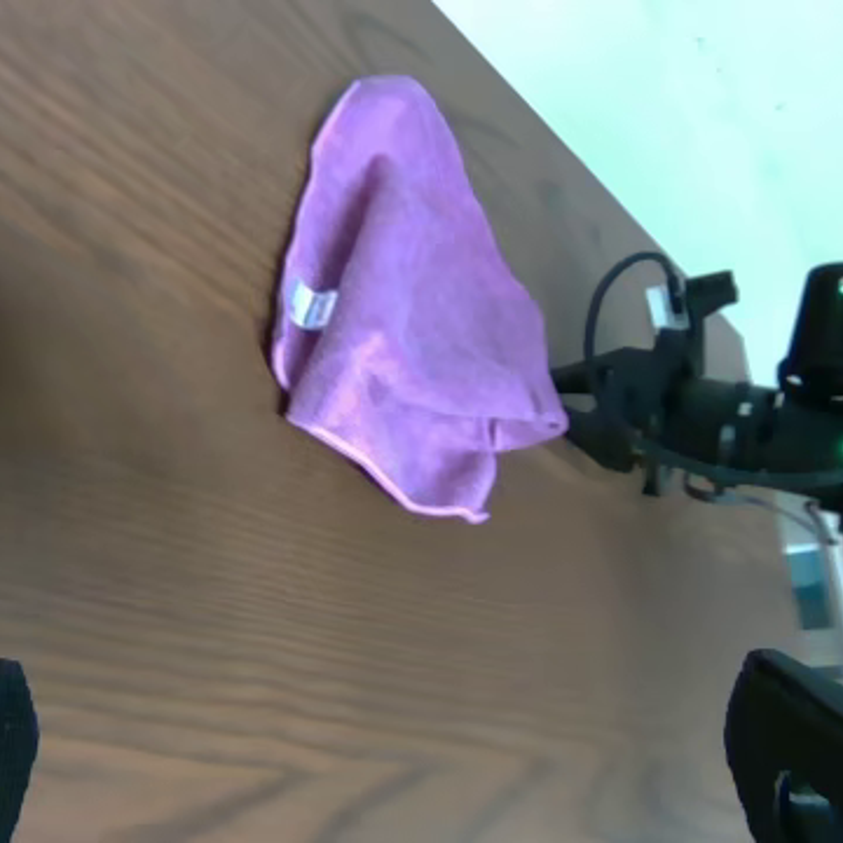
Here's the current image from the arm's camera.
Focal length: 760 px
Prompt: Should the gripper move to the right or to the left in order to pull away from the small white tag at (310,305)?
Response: Right.

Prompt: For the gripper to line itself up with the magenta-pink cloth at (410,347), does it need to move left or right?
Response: Right.

